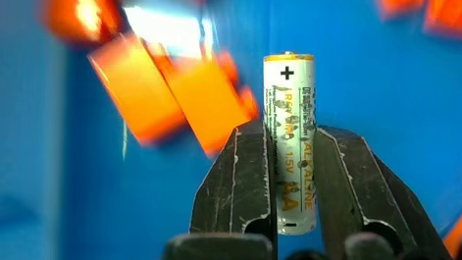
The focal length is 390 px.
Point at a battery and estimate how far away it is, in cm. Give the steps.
Position in the image: (289, 71)
Edges: (288, 52), (293, 234)
Size in the image = √((293 - 288)² + (234 - 52)²) = 182 px
Real size ≈ 5.2 cm
Depth = focal length · real size / size in the image = 390 · 5.2 / 182 = 11.1 cm
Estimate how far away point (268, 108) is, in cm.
11.5
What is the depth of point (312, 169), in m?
0.11
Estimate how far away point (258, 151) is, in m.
0.09
